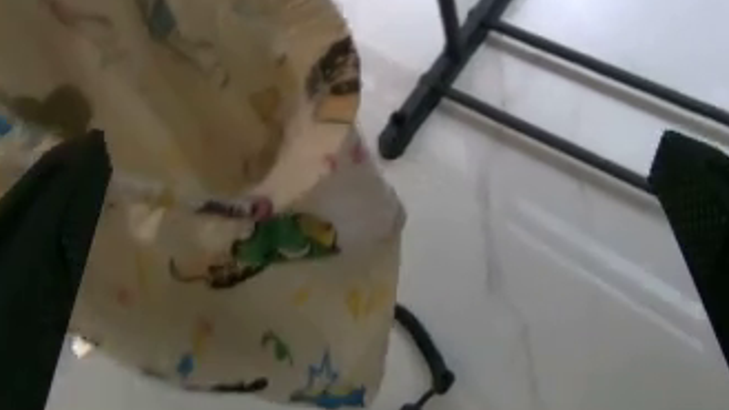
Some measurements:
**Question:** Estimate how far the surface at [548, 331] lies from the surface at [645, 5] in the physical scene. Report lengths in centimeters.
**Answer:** 53.9

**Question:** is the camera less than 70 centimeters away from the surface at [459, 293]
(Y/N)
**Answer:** N.

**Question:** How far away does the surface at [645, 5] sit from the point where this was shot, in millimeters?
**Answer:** 1136

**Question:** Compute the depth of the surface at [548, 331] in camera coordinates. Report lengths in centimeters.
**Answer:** 98.4

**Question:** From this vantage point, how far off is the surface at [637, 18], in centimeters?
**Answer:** 113.2

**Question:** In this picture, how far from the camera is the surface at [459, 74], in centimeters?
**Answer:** 117.1

